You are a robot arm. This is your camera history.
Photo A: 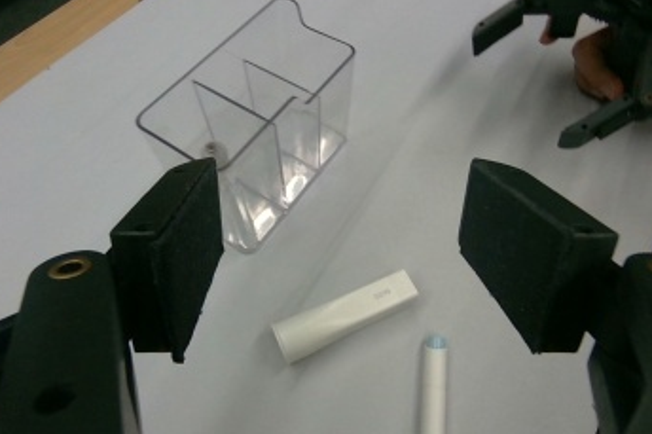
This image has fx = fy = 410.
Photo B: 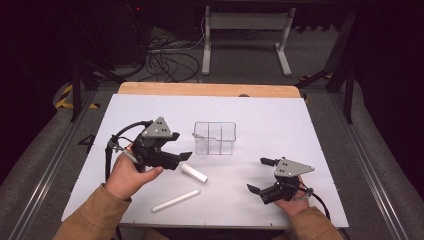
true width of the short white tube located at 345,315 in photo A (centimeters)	2
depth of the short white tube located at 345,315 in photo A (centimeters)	24
